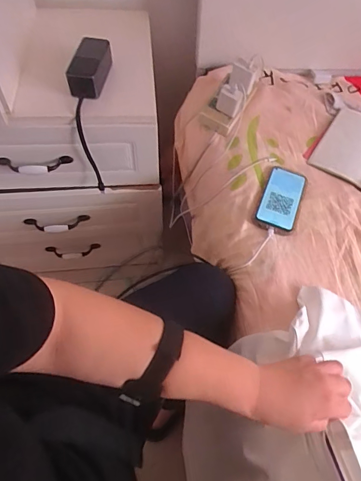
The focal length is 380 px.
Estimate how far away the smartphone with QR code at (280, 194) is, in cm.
75.7
